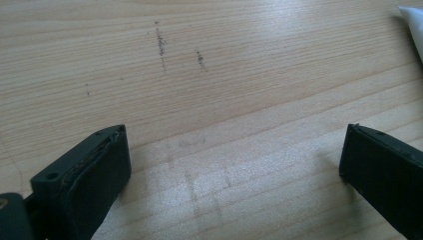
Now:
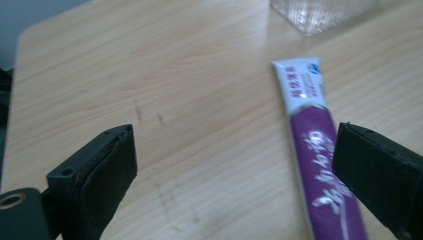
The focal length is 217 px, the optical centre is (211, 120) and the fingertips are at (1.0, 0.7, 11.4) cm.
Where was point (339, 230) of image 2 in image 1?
out of view
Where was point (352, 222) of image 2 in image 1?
out of view
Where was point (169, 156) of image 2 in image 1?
[212, 125]
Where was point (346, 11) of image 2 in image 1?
out of view
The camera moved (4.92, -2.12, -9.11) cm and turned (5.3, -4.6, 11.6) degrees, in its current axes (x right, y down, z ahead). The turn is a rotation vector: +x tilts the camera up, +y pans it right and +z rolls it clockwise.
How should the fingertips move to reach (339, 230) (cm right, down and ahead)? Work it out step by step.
Match in image 1: out of view, so can't triangulate
Estimated depth ≈ 12.7 cm
Right of the camera = (x - centre x) × depth / focal length = (339 - 211) × 12.7 / 217 = 7.5 cm
Down from the camera = (y - centre y) × depth / focal length = (230 - 120) × 12.7 / 217 = 6.4 cm
Offset = (right, down, depth) - fingertips = (7.5, 6.4, 12.7) - (1.0, 0.7, 11.4) = (6.5, 5.7, 1.3) cm
Would closing now pinch that exact spot? no
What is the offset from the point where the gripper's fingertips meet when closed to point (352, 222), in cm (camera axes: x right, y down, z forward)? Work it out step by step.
Match in image 1: out of view, so can't triangulate
Estimated depth ≈ 12.9 cm
Right of the camera = (x - centre x) × depth / focal length = (352 - 211) × 12.9 / 217 = 8.4 cm
Down from the camera = (y - centre y) × depth / focal length = (222 - 120) × 12.9 / 217 = 6.1 cm
Offset = (right, down, depth) - fingertips = (8.4, 6.1, 12.9) - (1.0, 0.7, 11.4) = (7.4, 5.4, 1.5) cm
Would closing now pinch that exact spot? no
